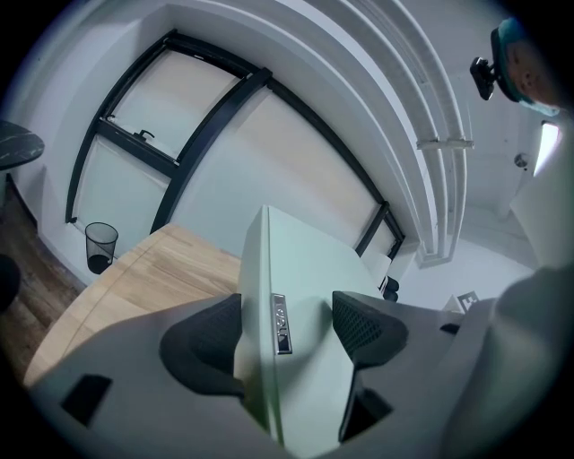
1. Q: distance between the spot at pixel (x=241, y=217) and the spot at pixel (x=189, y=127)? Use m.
0.649 metres.
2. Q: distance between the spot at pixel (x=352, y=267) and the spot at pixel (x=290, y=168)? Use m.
0.865 metres.
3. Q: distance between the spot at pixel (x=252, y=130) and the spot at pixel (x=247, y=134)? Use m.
0.046 metres.
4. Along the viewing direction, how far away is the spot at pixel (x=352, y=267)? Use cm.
15.5 centimetres.
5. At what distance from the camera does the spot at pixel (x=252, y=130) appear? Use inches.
28.7 inches.
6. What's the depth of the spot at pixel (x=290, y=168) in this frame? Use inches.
34.6 inches.
